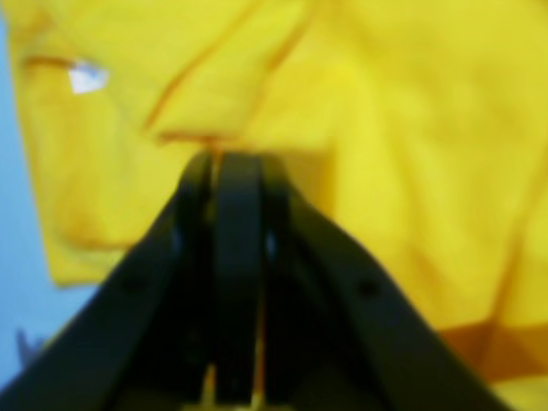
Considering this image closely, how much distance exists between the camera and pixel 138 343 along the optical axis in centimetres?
7.1

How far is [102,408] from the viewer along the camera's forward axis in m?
0.06

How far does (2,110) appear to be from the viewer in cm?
20.9

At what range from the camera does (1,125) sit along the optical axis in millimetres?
210

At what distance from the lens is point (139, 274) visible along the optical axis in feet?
0.28

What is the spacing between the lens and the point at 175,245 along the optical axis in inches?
3.58

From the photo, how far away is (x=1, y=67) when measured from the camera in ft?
0.68

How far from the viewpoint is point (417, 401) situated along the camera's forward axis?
6.3 cm

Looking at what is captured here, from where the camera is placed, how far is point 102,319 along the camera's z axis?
2.97 inches
